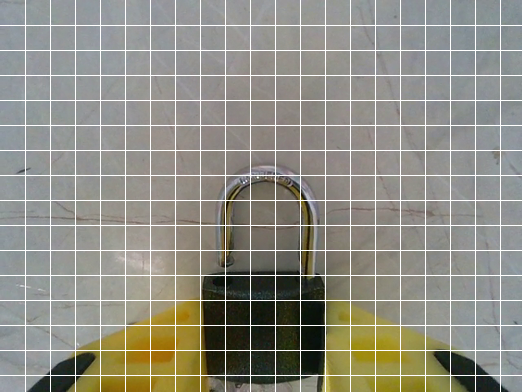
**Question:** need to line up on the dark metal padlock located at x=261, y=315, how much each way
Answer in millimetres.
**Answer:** 0 millimetres to the left, 11 millimetres up

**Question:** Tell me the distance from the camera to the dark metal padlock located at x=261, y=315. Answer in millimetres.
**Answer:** Roughly 79 millimetres

